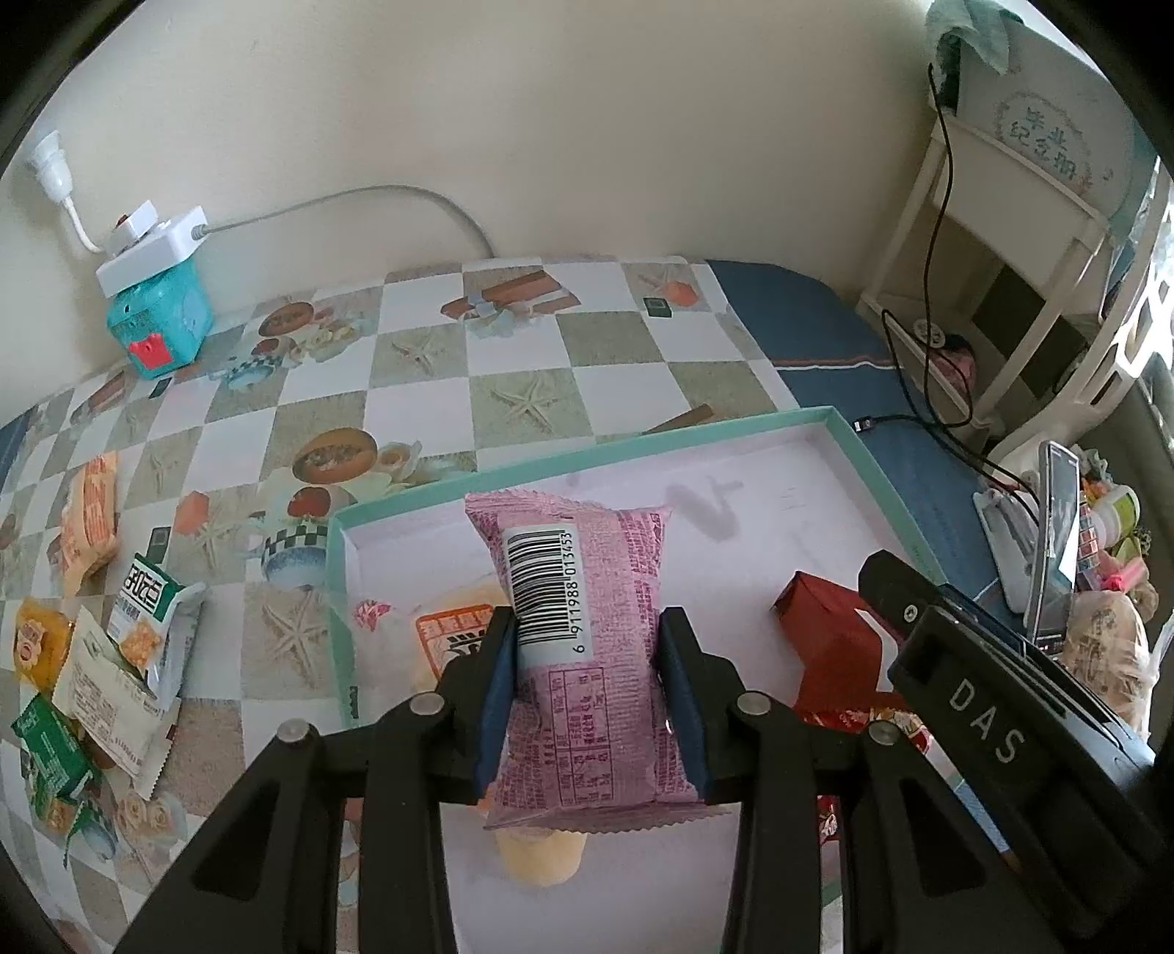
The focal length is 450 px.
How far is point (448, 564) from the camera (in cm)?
19.5
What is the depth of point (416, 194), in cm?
27.9
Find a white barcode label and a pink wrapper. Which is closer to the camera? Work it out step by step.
White barcode label: at (544, 561), depth ≈ 11.3 cm
Pink wrapper: at (593, 759), depth ≈ 9.1 cm
Comparison: 9.1 < 11.3
Closer: pink wrapper
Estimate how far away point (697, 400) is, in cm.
27.5
